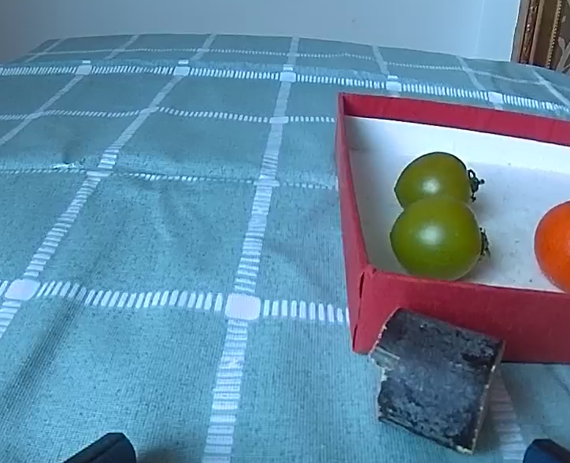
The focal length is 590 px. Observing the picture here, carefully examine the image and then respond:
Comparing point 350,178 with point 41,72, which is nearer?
point 350,178

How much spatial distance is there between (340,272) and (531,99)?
13.47 inches

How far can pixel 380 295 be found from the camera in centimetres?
18.1

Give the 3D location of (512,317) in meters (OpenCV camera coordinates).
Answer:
(0.074, 0.027, 0.181)

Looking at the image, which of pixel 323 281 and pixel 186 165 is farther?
pixel 186 165

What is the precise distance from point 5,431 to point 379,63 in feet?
1.655

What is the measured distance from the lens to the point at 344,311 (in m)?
0.218

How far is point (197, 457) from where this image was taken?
0.157m

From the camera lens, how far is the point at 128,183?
29.9cm

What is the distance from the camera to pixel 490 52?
34.62 inches

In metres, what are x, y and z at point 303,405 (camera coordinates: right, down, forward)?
(0.005, 0.054, 0.176)

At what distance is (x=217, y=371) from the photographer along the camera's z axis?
0.188m

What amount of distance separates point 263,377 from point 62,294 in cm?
8.9

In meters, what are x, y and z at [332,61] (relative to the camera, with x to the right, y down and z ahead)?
(0.044, -0.167, 0.559)

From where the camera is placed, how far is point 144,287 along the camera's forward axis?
0.225 meters

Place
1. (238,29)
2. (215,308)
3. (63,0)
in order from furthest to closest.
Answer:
(238,29) → (63,0) → (215,308)

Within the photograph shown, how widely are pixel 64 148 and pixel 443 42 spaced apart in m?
0.726

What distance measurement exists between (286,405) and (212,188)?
149 millimetres

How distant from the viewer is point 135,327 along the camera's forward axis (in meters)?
0.204

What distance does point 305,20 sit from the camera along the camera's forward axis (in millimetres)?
840

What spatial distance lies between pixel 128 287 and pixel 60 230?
5.9 cm

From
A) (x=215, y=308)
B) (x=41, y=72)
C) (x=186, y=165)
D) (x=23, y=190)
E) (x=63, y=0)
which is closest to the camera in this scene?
(x=215, y=308)

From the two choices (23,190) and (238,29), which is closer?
(23,190)
